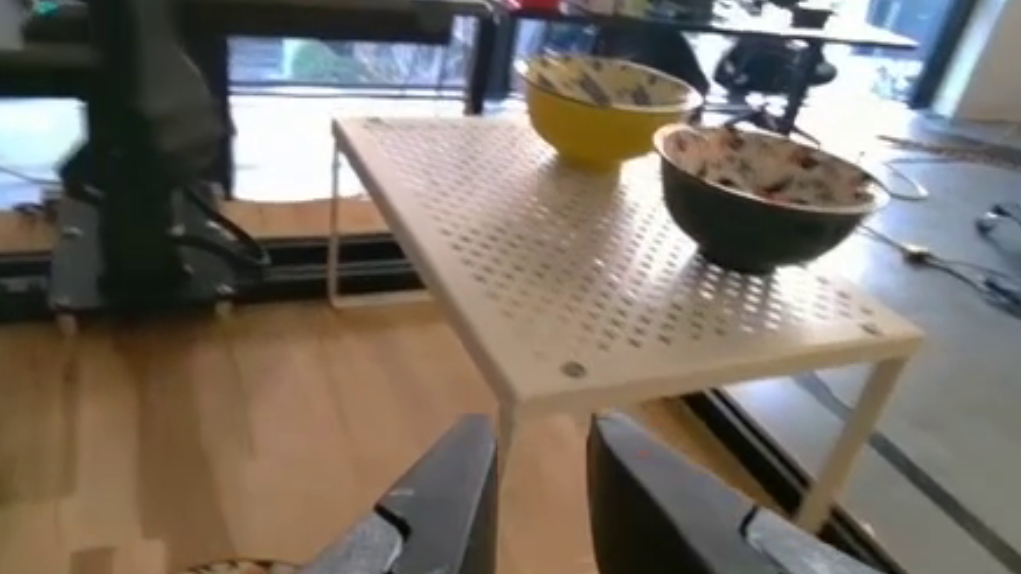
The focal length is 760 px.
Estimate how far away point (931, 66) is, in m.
4.296
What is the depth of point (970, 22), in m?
4.143
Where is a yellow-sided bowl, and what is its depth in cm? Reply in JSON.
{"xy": [594, 120], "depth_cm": 46.6}
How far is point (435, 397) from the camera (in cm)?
53.0
